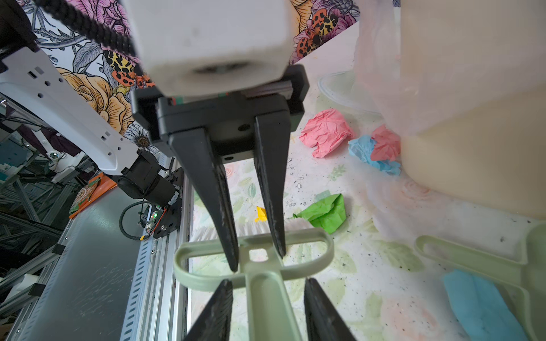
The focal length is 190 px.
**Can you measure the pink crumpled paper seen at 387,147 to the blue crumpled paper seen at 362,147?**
5.3 cm

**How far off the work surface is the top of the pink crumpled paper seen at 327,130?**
3.6 cm

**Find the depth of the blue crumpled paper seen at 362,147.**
31.9 cm

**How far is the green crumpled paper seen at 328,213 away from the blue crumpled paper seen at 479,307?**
16.1 cm

